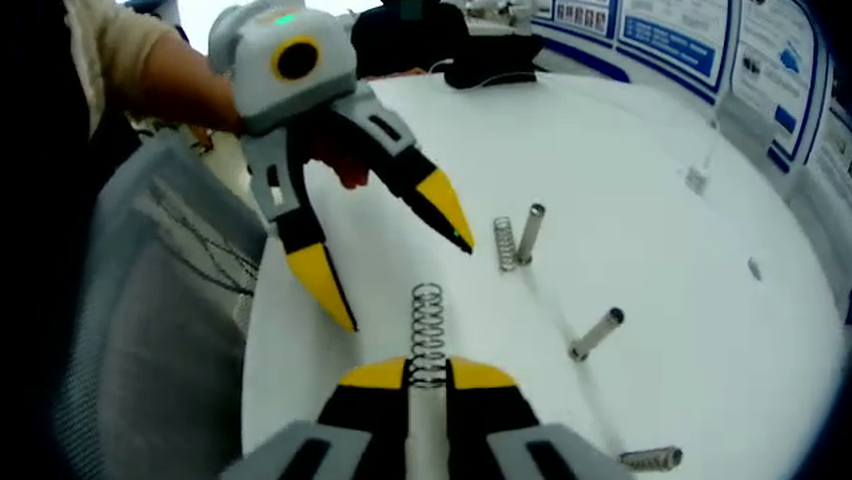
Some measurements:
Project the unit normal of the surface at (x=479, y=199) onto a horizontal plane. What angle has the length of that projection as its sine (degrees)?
0

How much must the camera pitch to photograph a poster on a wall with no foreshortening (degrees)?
49

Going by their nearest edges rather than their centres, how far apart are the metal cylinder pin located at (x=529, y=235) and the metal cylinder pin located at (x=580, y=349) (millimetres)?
79

